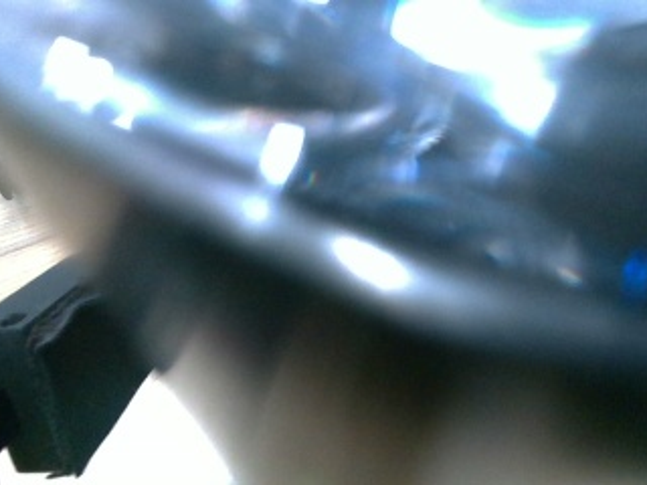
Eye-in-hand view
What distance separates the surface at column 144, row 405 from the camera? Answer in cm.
16.4 centimeters

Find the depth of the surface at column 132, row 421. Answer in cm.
16.1 centimeters

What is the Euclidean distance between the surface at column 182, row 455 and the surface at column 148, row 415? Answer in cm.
2.0 centimeters

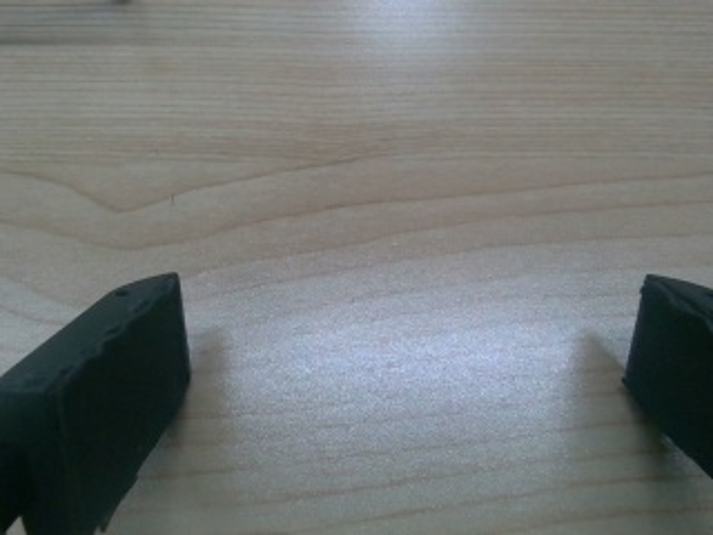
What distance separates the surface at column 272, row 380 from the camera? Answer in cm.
12.1 centimeters

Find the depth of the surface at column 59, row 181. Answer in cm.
14.8 centimeters

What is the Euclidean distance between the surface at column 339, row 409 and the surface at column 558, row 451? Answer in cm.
5.3 centimeters

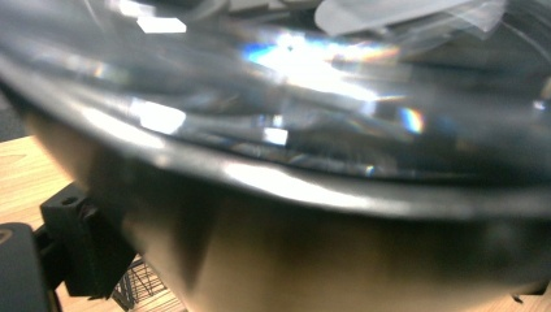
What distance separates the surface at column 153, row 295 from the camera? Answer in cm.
26.7 centimeters

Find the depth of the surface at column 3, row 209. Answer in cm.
31.7 centimeters

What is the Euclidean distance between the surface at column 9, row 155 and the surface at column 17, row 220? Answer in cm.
11.4 centimeters

